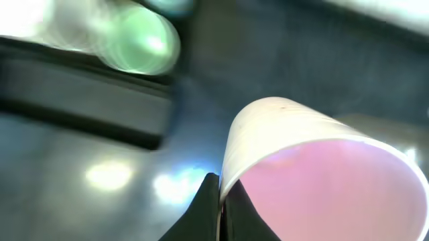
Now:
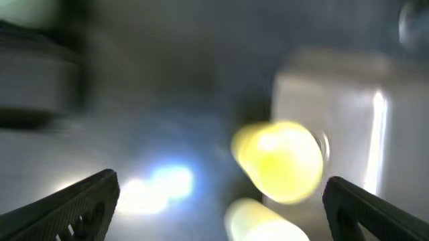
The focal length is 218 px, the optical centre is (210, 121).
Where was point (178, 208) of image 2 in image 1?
hidden
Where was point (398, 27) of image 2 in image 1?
out of view
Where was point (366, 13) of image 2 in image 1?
[400, 96]
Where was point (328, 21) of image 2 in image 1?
[365, 100]
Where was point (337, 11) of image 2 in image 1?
[374, 92]
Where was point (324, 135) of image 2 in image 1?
hidden
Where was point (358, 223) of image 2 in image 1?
on the gripper
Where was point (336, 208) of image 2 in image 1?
on the gripper
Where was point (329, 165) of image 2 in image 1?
hidden
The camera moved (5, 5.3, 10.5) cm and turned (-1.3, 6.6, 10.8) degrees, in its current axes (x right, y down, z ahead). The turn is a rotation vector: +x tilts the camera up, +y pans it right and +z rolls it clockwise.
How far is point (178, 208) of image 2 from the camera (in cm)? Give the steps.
Match in image 1: hidden, so can't triangulate
Depth ≈ 26.8 cm
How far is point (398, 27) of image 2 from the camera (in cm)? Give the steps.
Match in image 1: out of view, so can't triangulate
Depth ≈ 36.1 cm
